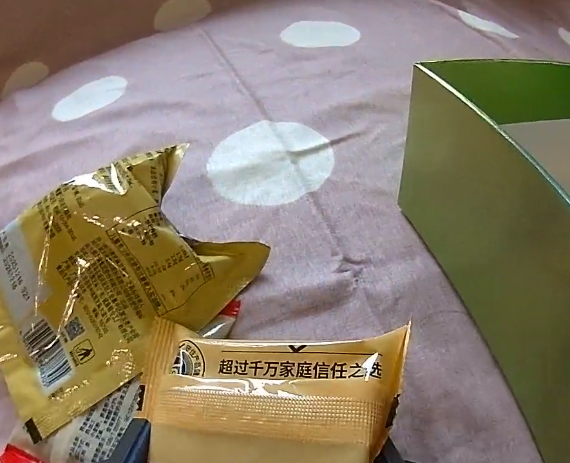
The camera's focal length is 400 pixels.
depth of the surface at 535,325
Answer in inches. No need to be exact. 4
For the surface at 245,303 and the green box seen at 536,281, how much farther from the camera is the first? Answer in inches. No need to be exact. 2
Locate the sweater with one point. sweater not visible
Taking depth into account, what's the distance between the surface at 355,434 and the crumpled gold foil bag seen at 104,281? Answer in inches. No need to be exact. 4
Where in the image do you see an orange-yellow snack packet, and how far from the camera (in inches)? 259,429, 3 inches
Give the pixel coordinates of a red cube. not in frame
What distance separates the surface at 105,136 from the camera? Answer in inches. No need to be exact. 10
